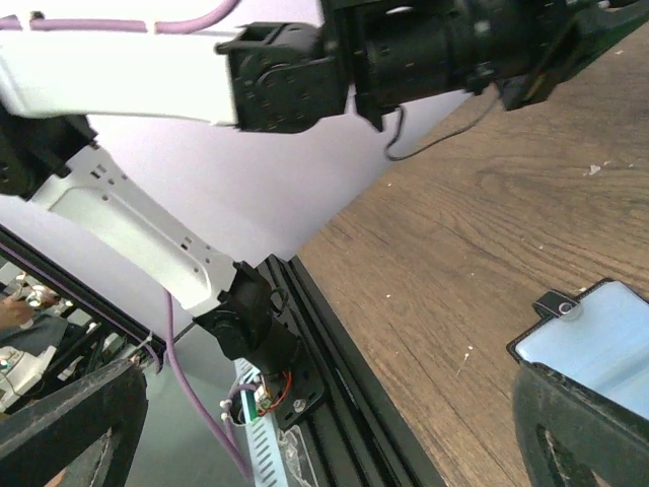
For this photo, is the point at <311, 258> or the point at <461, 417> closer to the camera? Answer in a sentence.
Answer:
In the comparison between the point at <311, 258> and the point at <461, 417>, the closer to the camera is the point at <461, 417>.
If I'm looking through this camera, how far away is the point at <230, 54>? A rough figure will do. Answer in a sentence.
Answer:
By my estimate, the point at <230, 54> is 25 centimetres from the camera.
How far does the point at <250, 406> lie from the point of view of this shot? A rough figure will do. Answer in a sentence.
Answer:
In camera coordinates, the point at <250, 406> has a depth of 52 centimetres.
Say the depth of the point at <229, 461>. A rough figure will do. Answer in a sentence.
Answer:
In this image, the depth of the point at <229, 461> is roughly 47 centimetres.
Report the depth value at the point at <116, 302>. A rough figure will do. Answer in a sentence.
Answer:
The distance from the camera to the point at <116, 302> is 74 centimetres.
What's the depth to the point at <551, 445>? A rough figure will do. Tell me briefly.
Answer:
The point at <551, 445> sits 8 centimetres from the camera.
